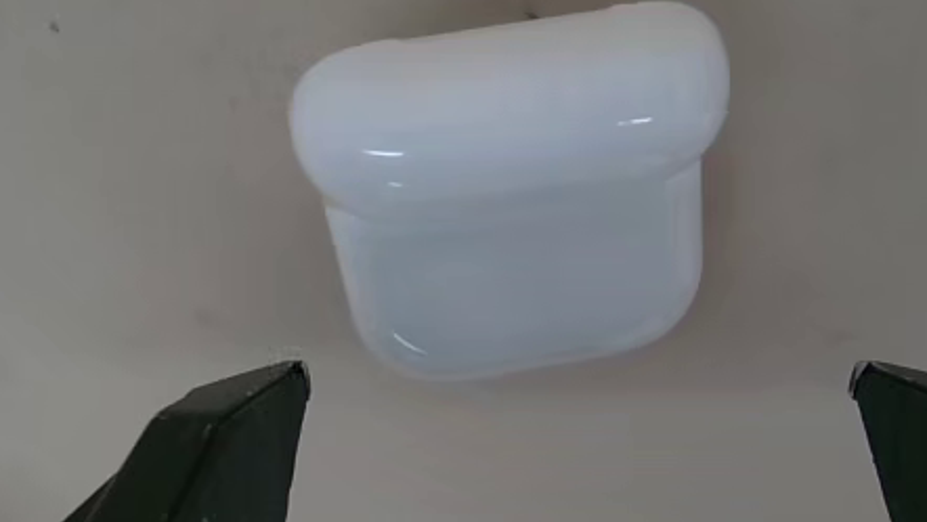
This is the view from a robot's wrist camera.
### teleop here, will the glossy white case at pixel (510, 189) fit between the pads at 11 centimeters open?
Yep

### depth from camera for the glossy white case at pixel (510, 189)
3.7 inches

